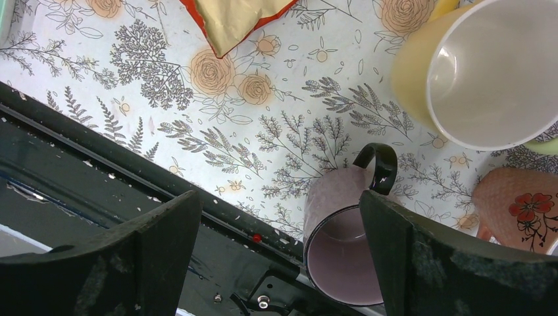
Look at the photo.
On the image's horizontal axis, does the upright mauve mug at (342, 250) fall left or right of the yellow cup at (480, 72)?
Left

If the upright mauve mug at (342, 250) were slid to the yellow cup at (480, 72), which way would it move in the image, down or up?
Up

